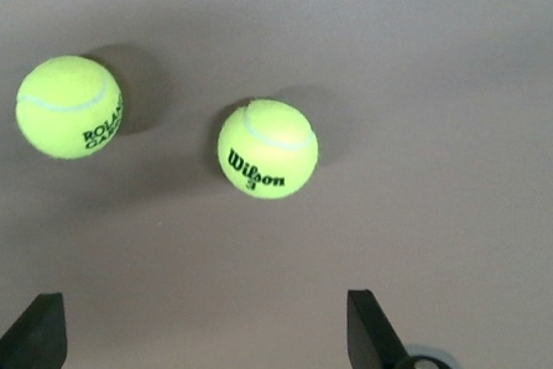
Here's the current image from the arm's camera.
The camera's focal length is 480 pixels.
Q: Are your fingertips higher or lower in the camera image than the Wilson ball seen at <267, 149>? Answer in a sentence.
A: In the camera image, the fingertips appear lower than the Wilson ball seen at <267, 149>.
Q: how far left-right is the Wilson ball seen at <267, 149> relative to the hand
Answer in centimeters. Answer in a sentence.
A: The horizontal offset in the image from the tool tip to the Wilson ball seen at <267, 149> is 3.1 cm right.
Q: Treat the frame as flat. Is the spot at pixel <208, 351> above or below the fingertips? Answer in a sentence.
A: The spot at pixel <208, 351> appears below the fingertips in the frame.
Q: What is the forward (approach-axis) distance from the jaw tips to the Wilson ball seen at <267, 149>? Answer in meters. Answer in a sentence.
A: Depth-wise, along the approach, the Wilson ball seen at <267, 149> lies in front of the fingers by 0.144 m.
